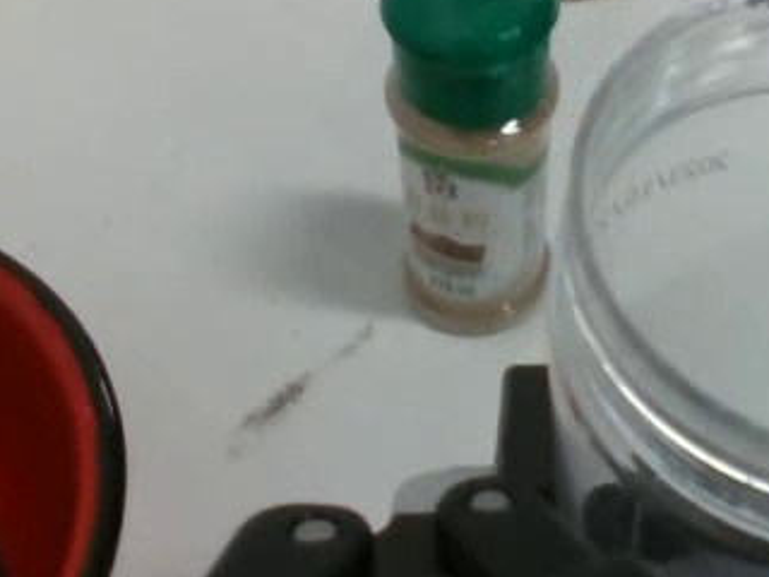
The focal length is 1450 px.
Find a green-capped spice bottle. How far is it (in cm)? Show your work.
Pixel: (469, 1)
Edge pixels: (401, 135), (550, 131)
Apparent span = √((550 − 401)² + (135 − 131)²) = 149 px
True span ≈ 3.2 cm
Depth = focal length × true span ÷ apparent span = 1450 × 3.2 ÷ 149 = 31.1 cm
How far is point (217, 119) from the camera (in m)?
0.407
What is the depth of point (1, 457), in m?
0.320
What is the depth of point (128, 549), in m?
0.331
